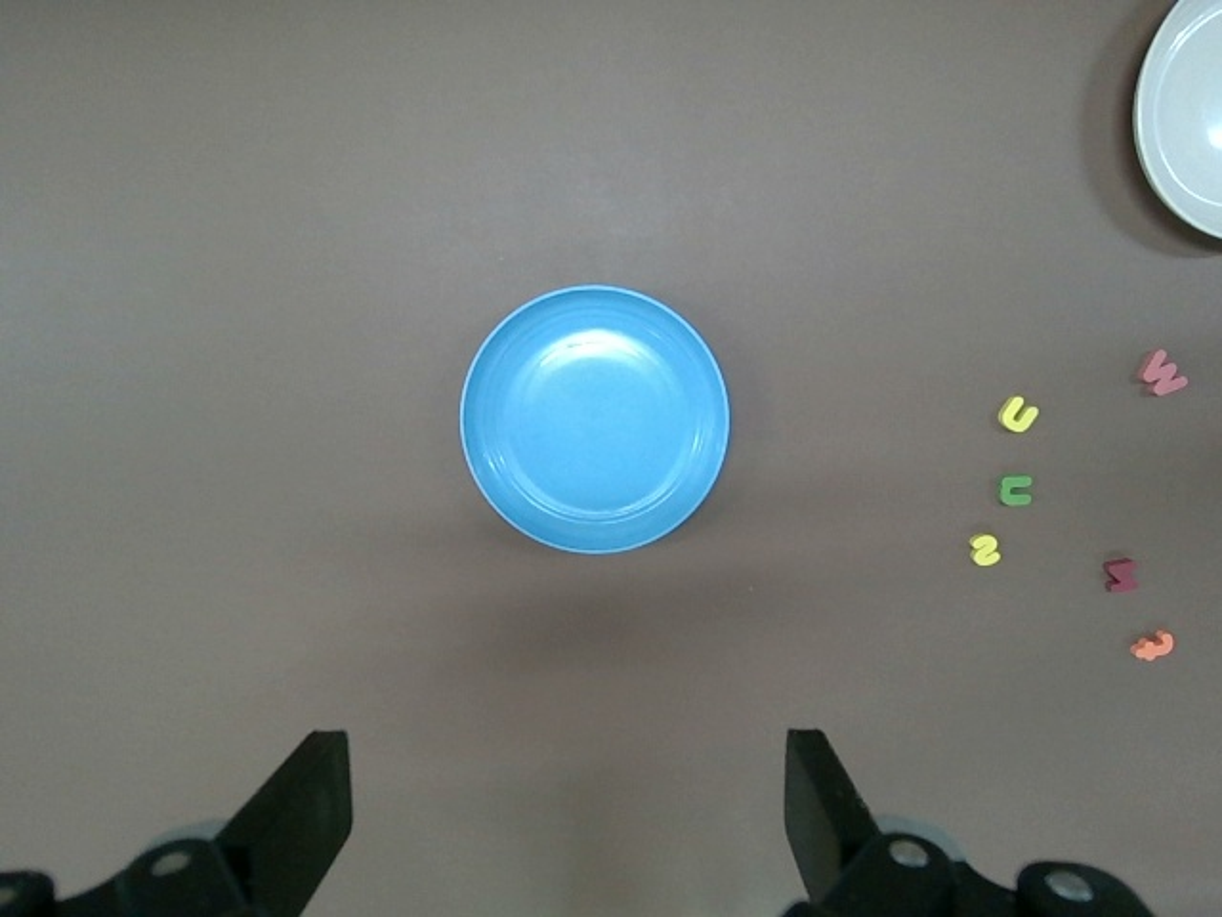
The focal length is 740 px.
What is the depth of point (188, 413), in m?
0.564
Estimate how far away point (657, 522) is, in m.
0.561
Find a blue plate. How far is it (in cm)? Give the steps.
Pixel: (596, 405)
Edge pixels: (461, 420), (728, 420)
Apparent size = 728 − 461 = 267 px
Real size ≈ 19.7 cm
Depth = focal length × real size ÷ apparent size = 740 × 19.7 ÷ 267 = 54.6 cm
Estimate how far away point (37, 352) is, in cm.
55.6
